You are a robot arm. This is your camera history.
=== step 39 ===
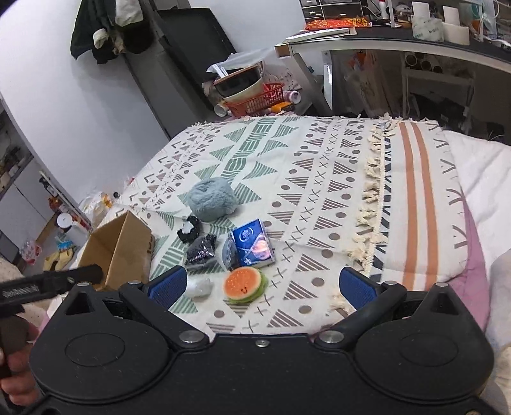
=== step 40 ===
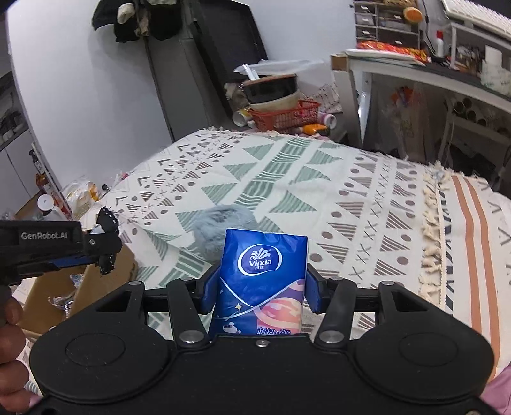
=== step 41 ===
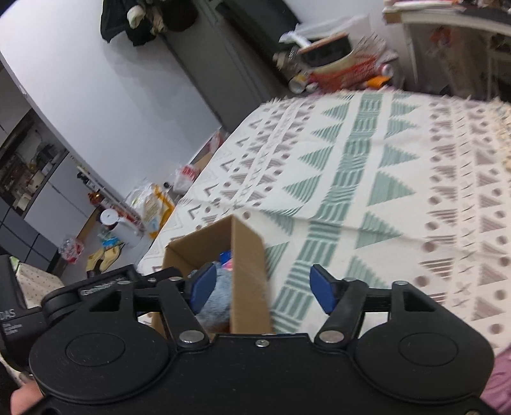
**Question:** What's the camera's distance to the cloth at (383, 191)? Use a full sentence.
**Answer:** From the lens, the cloth at (383, 191) is about 0.344m away.

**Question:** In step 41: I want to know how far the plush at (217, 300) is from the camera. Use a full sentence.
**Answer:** The estimated depth of the plush at (217, 300) from the camera is 0.268m.

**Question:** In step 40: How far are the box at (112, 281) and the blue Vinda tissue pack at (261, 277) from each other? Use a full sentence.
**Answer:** The straight-line distance between the box at (112, 281) and the blue Vinda tissue pack at (261, 277) is 0.272m.

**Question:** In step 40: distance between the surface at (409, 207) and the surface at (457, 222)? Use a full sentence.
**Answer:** The direct distance between the surface at (409, 207) and the surface at (457, 222) works out to 0.097m.

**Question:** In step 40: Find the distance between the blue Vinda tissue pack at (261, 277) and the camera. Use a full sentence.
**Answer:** The camera sees the blue Vinda tissue pack at (261, 277) at a depth of 0.116m.

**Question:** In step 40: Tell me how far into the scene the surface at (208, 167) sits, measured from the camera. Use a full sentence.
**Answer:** The distance from the camera to the surface at (208, 167) comes out to 0.557m.

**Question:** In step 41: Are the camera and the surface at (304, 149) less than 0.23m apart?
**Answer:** No

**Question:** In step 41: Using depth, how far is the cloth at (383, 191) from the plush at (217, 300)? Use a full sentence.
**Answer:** The distance separating the cloth at (383, 191) and the plush at (217, 300) is roughly 0.292m.

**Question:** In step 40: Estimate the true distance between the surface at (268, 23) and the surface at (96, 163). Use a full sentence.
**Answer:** The Euclidean distance from the surface at (268, 23) to the surface at (96, 163) measures 1.267m.

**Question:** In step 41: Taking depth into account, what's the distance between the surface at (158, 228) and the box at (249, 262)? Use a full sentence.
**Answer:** The segment joining the surface at (158, 228) and the box at (249, 262) has a length of 1.152m.

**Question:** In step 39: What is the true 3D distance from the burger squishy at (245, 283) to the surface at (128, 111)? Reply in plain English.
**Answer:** Straight-line distance, the burger squishy at (245, 283) to the surface at (128, 111): 1.711m.

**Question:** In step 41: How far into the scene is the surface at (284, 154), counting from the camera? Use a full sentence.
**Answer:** The camera sees the surface at (284, 154) at a depth of 0.535m.

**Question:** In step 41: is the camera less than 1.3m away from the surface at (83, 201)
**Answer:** No

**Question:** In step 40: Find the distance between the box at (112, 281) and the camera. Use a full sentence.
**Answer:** The box at (112, 281) lies at roughly 0.276m from the camera.

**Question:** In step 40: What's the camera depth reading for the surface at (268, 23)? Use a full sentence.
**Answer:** The distance from the camera to the surface at (268, 23) is 0.816m.

